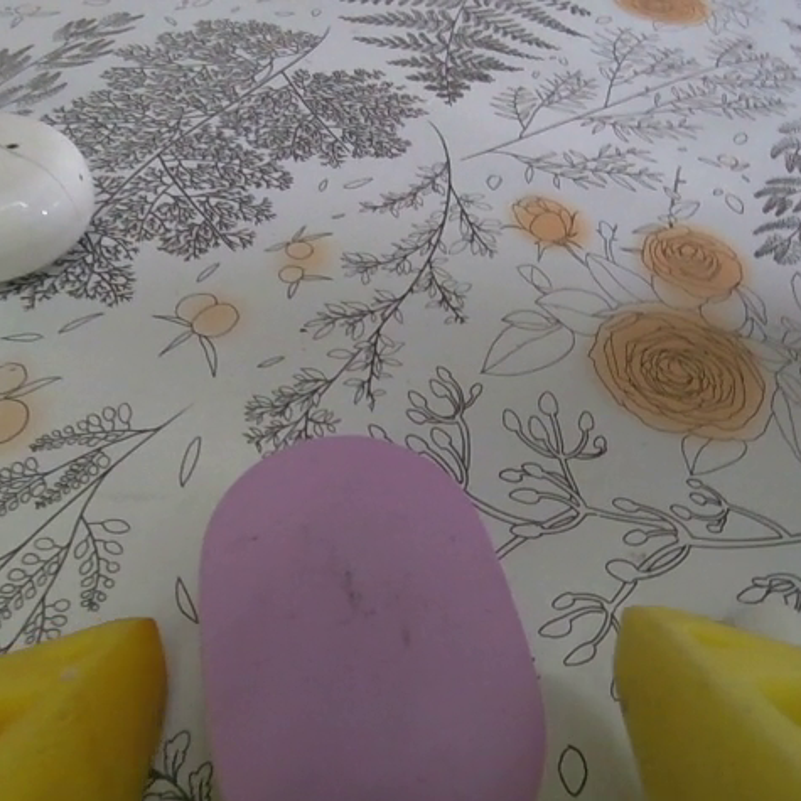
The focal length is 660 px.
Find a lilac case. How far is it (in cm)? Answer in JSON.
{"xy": [363, 624], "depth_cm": 8.1}
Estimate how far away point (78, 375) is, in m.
0.134
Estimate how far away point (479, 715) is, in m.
0.076
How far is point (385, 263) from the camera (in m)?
0.162
